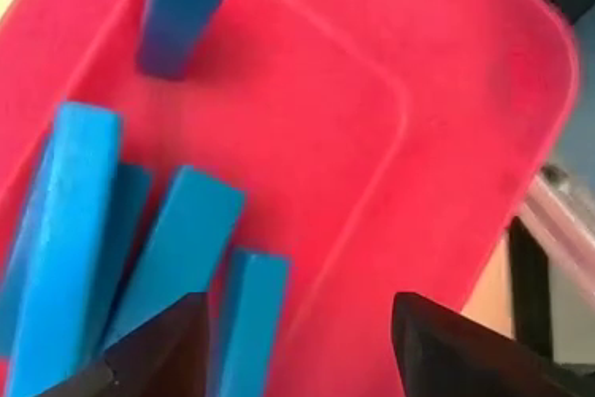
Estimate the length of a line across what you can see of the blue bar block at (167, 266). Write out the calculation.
True size ≈ 2.1 cm
Edges: (139, 254), (209, 285)
Size in pixels = sqrt((209 - 139)^2 + (285 - 254)^2) = 77 px
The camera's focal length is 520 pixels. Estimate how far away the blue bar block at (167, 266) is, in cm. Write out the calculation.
Depth = focal length * true size / size in pixels = 520 * 2.1 / 77 = 14.2 cm
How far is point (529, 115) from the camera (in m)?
0.144
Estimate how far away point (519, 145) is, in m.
0.143
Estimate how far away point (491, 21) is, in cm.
14.5
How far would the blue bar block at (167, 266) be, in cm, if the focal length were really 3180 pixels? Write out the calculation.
Depth = focal length * true size / size in pixels = 3180 * 2.1 / 77 = 86.7 cm
